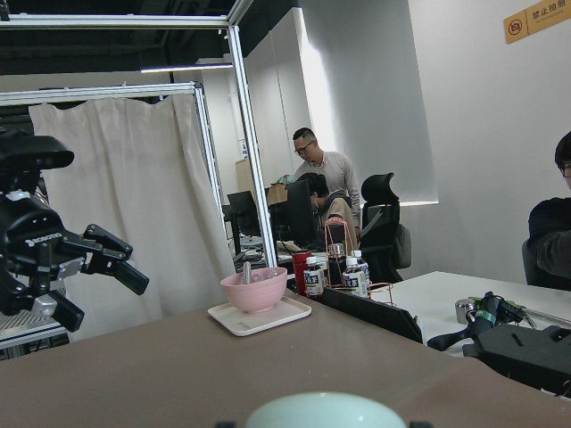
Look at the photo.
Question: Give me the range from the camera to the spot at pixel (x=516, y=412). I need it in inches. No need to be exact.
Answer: 21in

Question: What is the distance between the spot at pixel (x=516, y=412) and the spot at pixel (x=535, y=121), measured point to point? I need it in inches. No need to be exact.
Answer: 95in

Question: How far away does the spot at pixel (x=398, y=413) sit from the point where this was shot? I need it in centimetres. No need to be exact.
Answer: 57cm

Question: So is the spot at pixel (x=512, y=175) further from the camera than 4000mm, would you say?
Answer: no

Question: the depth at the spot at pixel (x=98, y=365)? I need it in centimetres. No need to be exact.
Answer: 97cm

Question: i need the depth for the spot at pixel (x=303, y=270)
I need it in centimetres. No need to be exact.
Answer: 129cm

